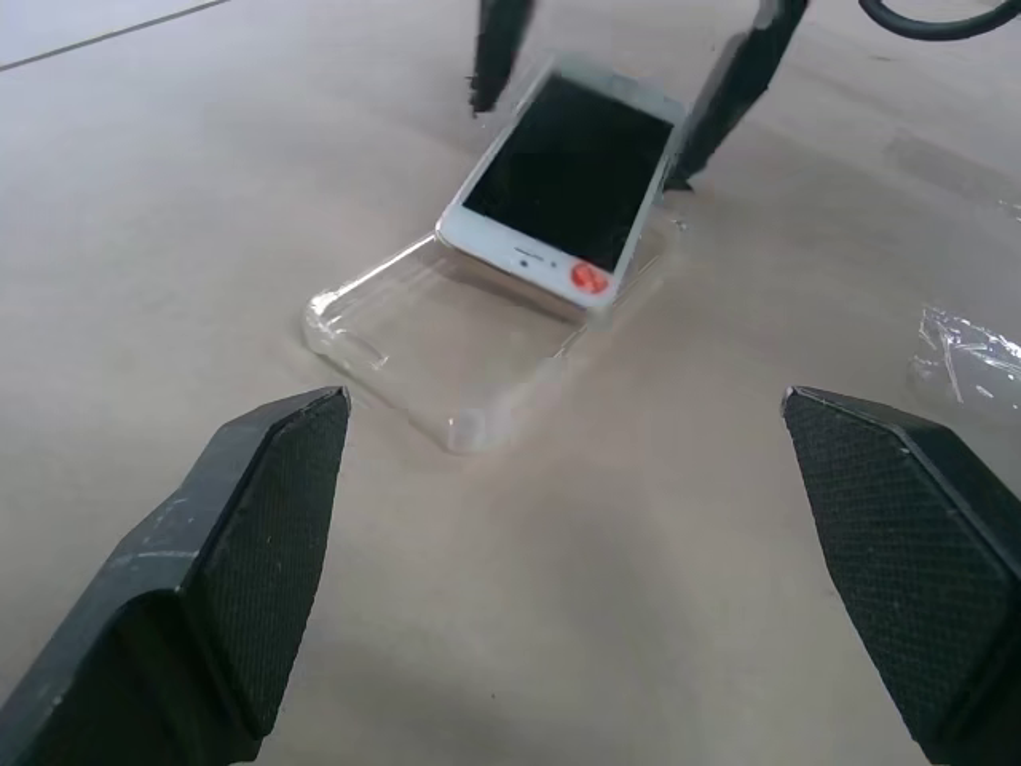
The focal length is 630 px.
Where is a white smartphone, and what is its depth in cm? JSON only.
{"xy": [554, 203], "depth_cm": 19.4}
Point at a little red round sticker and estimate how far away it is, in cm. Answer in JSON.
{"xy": [586, 278], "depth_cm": 18.1}
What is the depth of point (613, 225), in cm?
19.4
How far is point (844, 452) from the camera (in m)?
0.082
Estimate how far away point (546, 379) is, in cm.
16.1
